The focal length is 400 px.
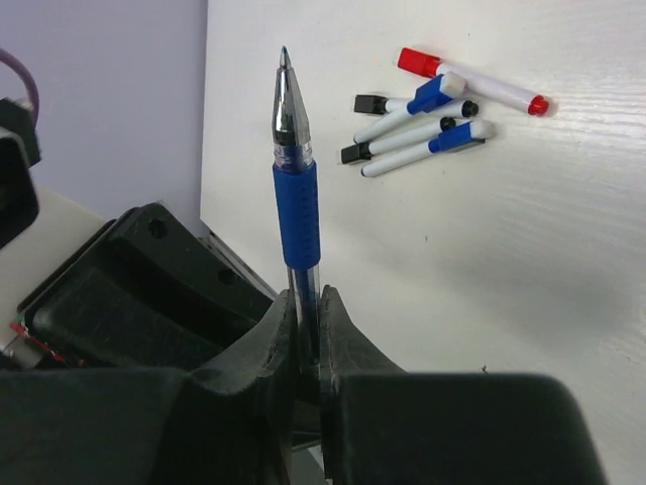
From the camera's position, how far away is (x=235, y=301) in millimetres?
155

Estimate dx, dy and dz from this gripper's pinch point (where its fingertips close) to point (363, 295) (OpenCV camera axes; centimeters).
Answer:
(3.7, 2.2, 17.8)

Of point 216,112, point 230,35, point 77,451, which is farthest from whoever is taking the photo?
point 216,112

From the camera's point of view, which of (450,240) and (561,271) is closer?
(561,271)

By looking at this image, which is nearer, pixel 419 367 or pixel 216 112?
pixel 419 367

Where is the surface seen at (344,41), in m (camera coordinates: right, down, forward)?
(0.016, -0.165, 0.322)

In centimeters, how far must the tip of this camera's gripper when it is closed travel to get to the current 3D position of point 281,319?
4.3

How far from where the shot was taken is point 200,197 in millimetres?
704

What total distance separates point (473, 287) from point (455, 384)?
0.218 m

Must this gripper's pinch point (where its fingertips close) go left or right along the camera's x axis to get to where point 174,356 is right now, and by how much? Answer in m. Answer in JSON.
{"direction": "left", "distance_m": 0.047}

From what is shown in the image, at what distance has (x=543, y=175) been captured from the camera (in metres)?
0.196

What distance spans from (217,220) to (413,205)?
0.426 meters

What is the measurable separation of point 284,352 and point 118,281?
85 mm

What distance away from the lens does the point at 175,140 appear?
0.649 metres

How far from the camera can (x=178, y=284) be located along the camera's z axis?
148 millimetres

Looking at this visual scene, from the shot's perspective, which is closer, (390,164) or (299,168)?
(299,168)

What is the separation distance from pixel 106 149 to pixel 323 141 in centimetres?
41.4

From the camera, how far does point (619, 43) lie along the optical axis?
0.542 ft

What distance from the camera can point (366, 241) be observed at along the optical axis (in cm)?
31.9

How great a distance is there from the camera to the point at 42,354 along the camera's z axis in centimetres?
12.9

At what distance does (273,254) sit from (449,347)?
260mm

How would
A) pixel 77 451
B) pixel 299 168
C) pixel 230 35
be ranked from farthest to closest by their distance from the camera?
pixel 230 35 → pixel 299 168 → pixel 77 451

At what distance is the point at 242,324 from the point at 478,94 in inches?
6.93

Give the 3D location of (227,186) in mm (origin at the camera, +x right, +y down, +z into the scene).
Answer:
(-141, -85, 579)

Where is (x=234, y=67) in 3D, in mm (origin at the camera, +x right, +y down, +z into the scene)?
(-119, -235, 523)

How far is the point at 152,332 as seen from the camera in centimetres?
13.6

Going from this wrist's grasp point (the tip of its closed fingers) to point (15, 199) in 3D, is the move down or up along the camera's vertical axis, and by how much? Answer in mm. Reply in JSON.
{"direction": "up", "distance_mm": 35}
